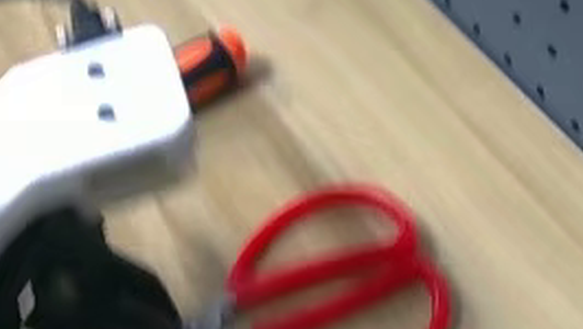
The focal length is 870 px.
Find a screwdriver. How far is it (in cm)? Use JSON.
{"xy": [215, 55], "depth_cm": 40.9}
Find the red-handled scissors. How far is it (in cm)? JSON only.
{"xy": [380, 268], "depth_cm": 35.7}
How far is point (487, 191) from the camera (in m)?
0.374
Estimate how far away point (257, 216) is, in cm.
38.1
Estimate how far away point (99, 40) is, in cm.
26.6
